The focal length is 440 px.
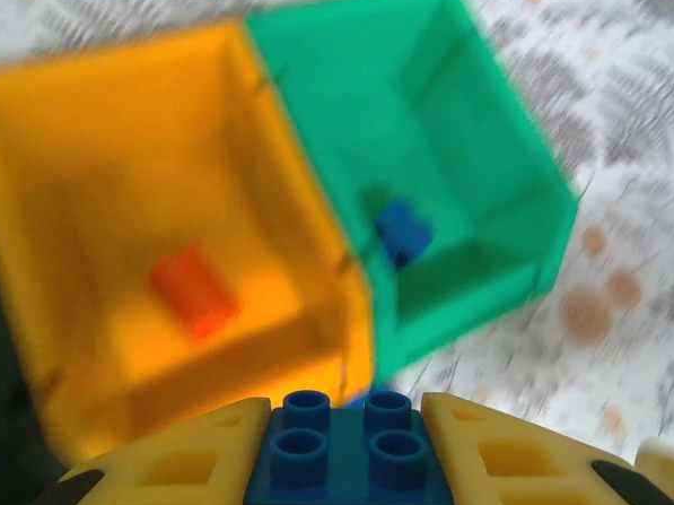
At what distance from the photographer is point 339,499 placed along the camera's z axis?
0.064 meters

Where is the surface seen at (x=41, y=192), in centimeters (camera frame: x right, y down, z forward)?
(-13.2, -2.7, 19.5)

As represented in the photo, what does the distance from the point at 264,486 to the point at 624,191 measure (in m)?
0.353

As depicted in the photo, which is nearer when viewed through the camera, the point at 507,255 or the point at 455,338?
the point at 455,338

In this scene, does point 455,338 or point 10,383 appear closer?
point 10,383

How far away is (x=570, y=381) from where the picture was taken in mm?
277

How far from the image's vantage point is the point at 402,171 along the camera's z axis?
0.286 m

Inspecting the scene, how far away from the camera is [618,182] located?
32.6 centimetres

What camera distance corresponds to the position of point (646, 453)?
6.28 inches

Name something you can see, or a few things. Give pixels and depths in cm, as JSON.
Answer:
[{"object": "orange-yellow bin", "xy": [73, 142], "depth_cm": 21.3}, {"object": "red-orange brick", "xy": [195, 292], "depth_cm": 21.0}, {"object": "dark blue brick", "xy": [349, 472], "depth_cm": 7.1}, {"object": "green bin", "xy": [480, 109], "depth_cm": 24.0}]

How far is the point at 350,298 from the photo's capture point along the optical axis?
0.588 feet

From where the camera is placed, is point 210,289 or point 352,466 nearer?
point 352,466

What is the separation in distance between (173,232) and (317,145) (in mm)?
103

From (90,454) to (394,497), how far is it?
0.136 metres

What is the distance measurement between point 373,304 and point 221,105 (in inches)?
5.35

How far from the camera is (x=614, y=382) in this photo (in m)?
0.284

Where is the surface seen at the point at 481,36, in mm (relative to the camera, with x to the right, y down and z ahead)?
(76, -113, 229)

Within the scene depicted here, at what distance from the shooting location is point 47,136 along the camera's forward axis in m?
0.200
